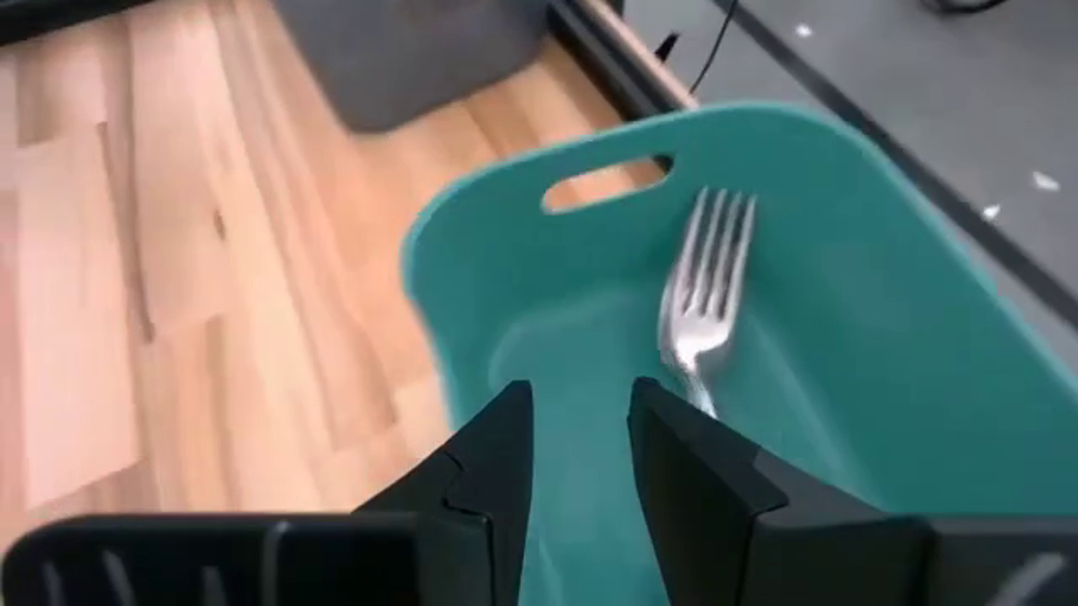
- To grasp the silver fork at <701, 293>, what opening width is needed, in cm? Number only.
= 2.7
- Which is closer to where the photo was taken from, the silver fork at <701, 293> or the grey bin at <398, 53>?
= silver fork
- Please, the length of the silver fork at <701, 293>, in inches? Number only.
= 2.7
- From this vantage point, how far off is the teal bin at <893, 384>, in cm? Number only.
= 17.4
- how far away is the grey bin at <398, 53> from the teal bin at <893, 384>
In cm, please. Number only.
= 28.1
